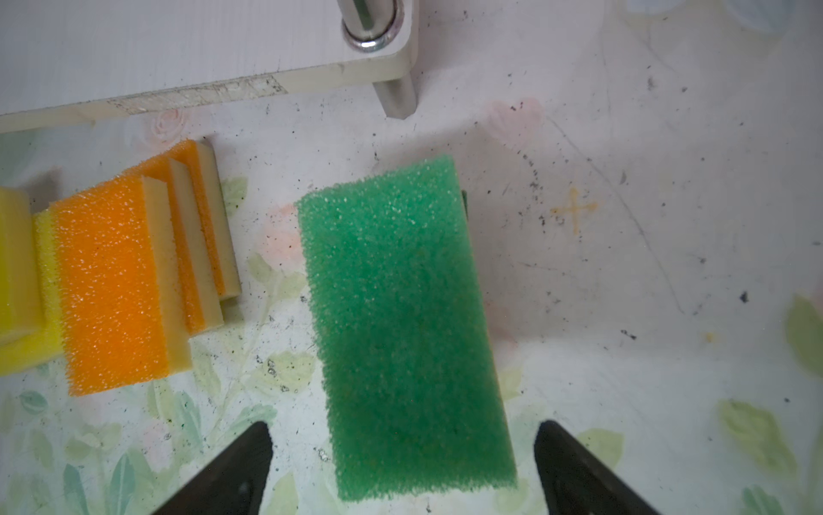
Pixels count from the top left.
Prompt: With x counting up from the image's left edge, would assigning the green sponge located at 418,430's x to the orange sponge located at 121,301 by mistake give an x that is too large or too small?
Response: too large

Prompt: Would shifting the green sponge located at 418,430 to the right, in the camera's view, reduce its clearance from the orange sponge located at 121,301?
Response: no

